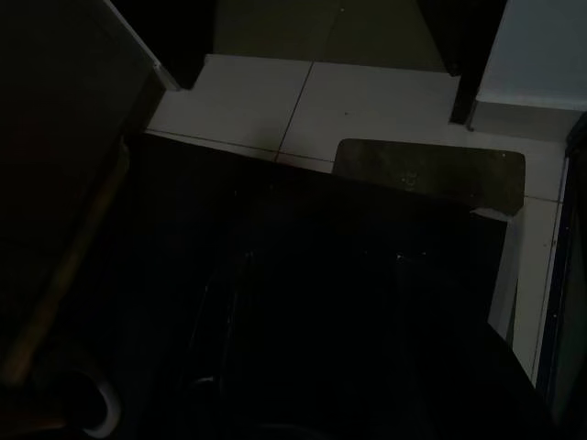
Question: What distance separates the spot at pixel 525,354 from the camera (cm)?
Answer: It's roughly 65.4 cm from the lens.

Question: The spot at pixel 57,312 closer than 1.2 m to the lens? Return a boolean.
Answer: True

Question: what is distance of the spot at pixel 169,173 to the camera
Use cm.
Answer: 99.1 cm, roughly.

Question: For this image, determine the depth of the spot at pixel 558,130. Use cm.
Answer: The spot at pixel 558,130 sits about 74.4 cm away.

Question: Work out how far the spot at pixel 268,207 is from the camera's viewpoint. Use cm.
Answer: The spot at pixel 268,207 sits about 88.3 cm away.

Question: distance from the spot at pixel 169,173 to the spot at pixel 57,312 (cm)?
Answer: It comes to 44.3 cm.

